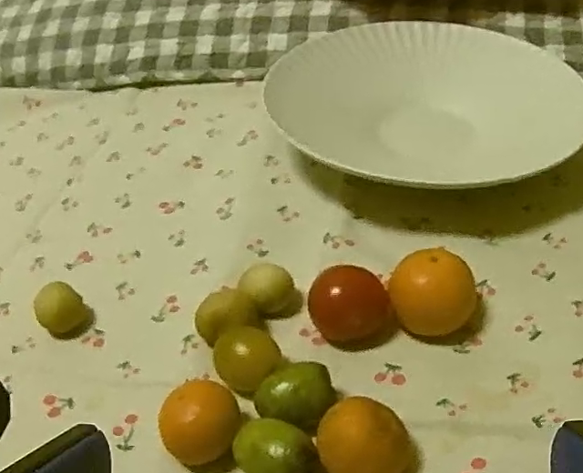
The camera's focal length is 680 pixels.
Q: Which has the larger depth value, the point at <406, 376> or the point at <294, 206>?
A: The point at <294, 206>
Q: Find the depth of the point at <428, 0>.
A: 511 millimetres
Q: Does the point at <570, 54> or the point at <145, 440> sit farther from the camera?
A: The point at <570, 54>
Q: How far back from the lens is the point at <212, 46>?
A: 523 millimetres
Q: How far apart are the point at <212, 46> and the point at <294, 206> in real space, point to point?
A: 199 millimetres
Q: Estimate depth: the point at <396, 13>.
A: 507 millimetres
